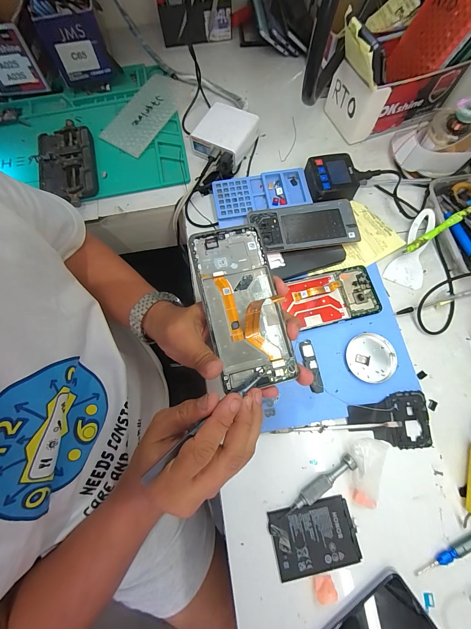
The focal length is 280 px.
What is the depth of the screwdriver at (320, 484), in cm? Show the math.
Edge pixels: (284, 515), (353, 457)
Real span across the line of sight ~ 10.6 cm
Span in pixels = sqrt((353 - 284)**2 + (515 - 457)**2) = 90 px
Distance = focal length * real span / span in pixels = 280 * 10.6 / 90 = 33.0 cm
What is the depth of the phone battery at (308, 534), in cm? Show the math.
Edge pixels: (273, 548), (356, 527)
Real span across the line of sight ~ 9.7 cm
Span in pixels = sqrt((356 - 273)**2 + (548 - 527)**2) = 86 px
Distance = focal length * real span / span in pixels = 280 * 9.7 / 86 = 31.6 cm
